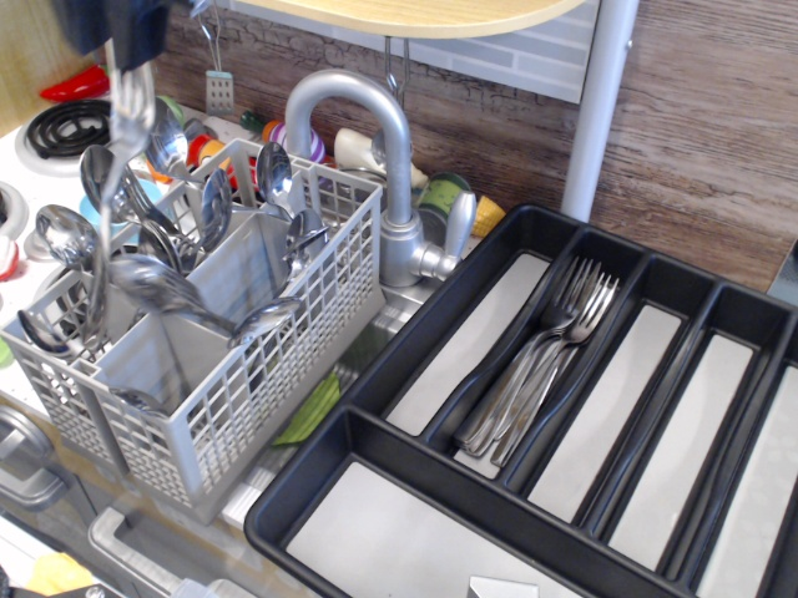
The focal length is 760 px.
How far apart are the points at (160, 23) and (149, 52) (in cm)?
1.5
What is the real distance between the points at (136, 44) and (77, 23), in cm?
3.5
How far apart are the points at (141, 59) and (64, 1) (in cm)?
3.9
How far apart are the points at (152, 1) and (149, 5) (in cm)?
0.3
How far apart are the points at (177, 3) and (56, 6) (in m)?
0.062
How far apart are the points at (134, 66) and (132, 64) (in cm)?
0.2
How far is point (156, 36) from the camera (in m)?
0.360
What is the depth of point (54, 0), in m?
0.341
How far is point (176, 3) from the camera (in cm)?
32.6
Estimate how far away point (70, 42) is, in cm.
35.5
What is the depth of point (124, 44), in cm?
34.1
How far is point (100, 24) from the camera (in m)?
0.365
